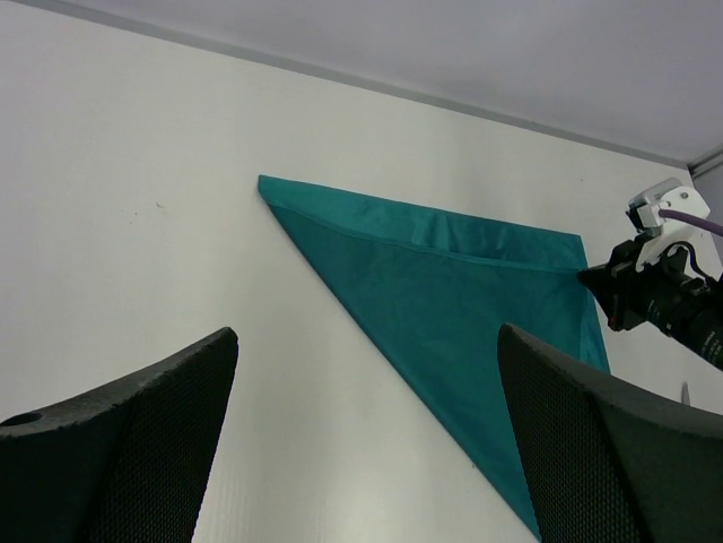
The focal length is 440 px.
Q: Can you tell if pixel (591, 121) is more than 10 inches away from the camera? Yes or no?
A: Yes
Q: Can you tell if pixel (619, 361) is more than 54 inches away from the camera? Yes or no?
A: No
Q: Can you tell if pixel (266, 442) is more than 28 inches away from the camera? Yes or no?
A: No
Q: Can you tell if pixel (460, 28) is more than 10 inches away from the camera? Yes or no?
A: Yes
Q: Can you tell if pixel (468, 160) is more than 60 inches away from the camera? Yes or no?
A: No
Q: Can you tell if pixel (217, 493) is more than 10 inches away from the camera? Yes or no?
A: Yes
